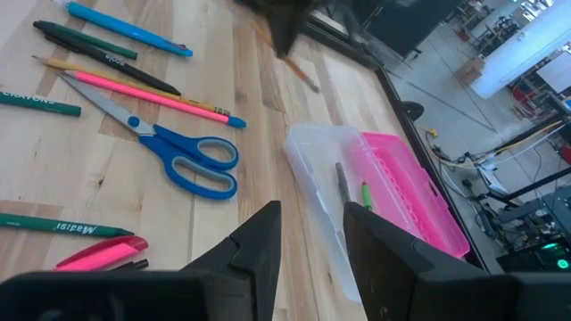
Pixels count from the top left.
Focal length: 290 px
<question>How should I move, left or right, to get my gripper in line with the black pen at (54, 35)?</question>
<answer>left</answer>
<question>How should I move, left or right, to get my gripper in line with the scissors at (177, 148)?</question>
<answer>left</answer>
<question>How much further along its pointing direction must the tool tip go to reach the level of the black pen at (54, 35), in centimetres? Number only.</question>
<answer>21.0</answer>
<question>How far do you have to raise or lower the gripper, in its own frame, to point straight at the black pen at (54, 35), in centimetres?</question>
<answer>up by 7.3</answer>
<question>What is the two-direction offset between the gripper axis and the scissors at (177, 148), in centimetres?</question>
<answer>left by 11.7 and down by 3.1</answer>
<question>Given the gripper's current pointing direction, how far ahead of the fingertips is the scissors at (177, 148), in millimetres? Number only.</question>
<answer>173</answer>
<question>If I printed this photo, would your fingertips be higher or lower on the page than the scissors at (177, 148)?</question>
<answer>lower</answer>
